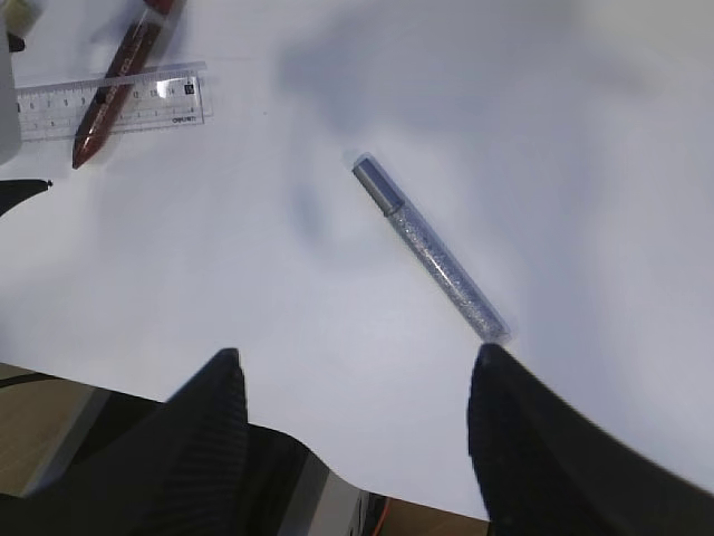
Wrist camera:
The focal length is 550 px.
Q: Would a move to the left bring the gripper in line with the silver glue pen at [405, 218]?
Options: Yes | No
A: No
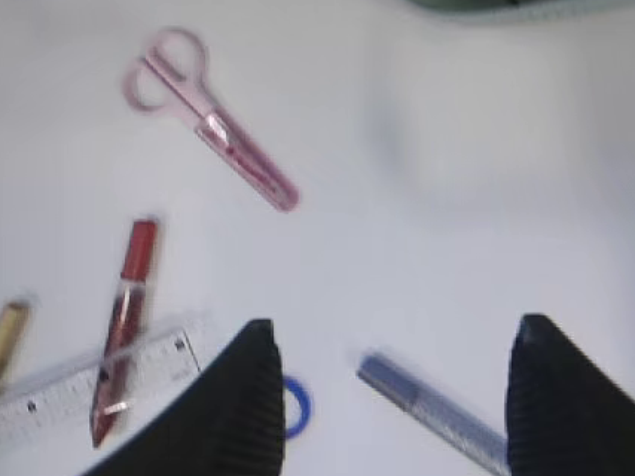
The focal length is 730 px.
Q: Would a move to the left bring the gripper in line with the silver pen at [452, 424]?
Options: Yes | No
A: No
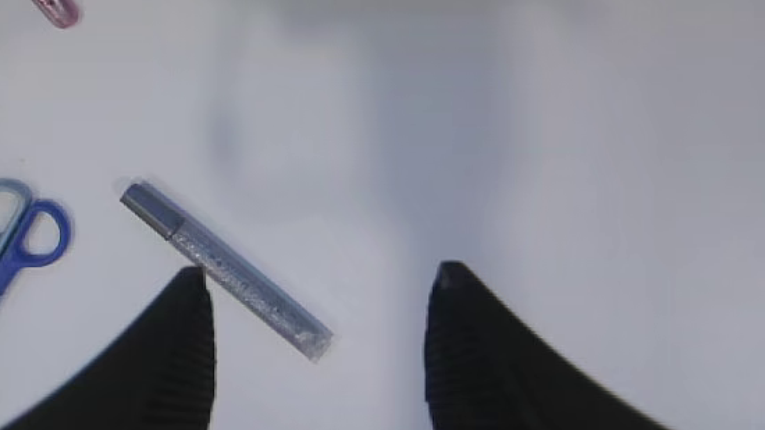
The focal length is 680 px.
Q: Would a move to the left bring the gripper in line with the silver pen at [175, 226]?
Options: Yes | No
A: Yes
